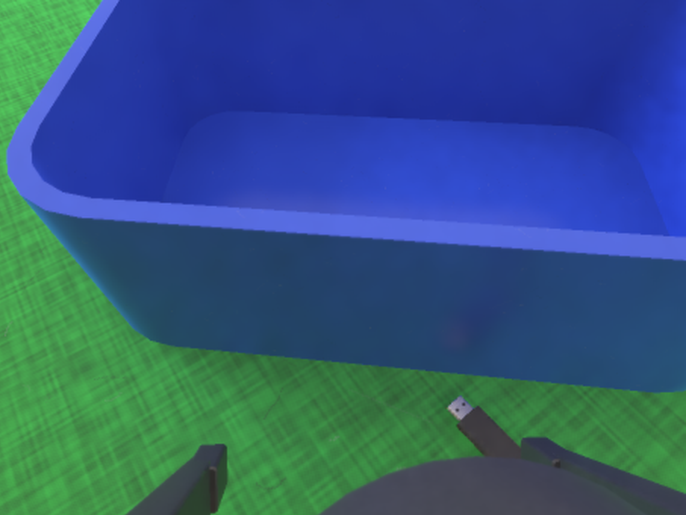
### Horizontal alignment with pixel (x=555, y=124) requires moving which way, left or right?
right

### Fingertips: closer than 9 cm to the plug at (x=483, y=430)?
Yes.

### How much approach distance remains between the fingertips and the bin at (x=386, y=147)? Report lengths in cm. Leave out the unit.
11.8

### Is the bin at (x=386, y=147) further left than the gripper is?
No.

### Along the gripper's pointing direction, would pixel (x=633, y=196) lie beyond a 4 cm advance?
Yes.

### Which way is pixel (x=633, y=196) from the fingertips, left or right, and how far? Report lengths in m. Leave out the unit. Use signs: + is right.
0.151

